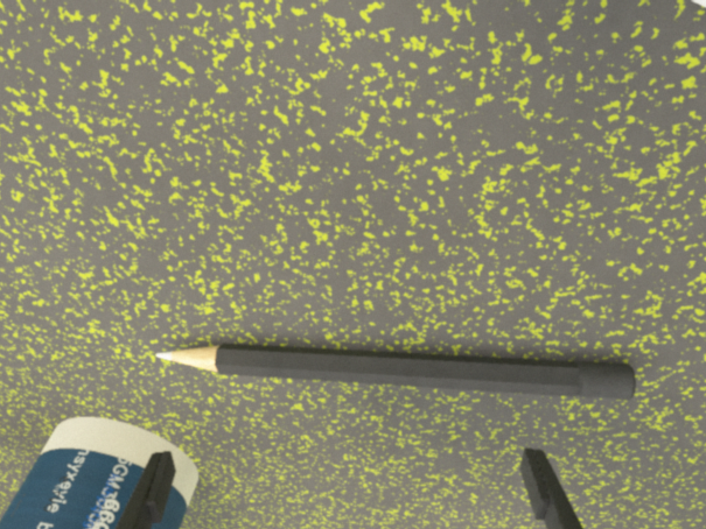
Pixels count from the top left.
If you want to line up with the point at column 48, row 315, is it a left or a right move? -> left
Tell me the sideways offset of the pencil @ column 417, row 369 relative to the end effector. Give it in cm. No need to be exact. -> 2 centimeters right
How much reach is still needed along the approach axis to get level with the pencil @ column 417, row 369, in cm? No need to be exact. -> 4 centimeters
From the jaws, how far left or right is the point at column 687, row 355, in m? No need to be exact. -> 0.09 meters right
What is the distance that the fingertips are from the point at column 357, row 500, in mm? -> 139 millimeters
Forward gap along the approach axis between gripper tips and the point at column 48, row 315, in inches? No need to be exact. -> 3 inches
